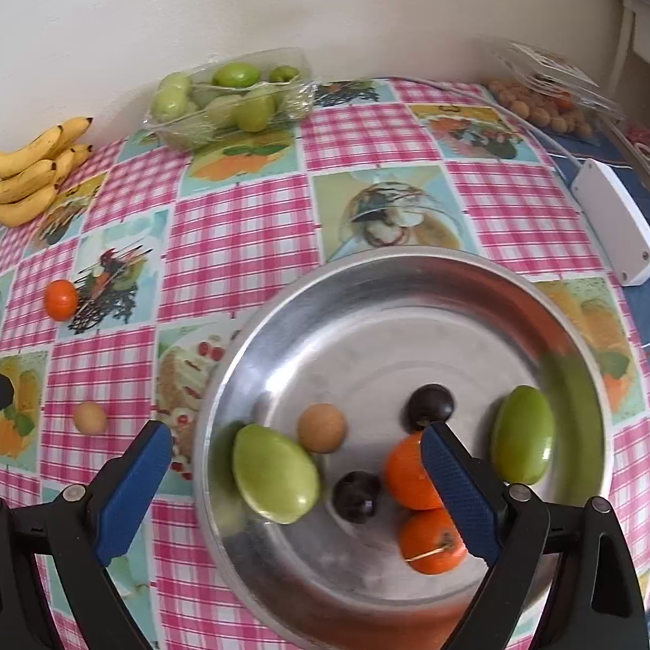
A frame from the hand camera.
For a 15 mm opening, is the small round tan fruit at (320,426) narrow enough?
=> no
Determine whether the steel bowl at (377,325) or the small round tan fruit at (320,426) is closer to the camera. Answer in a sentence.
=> Looking at the steel bowl at (377,325) and the small round tan fruit at (320,426), the camera sits closer to the small round tan fruit.
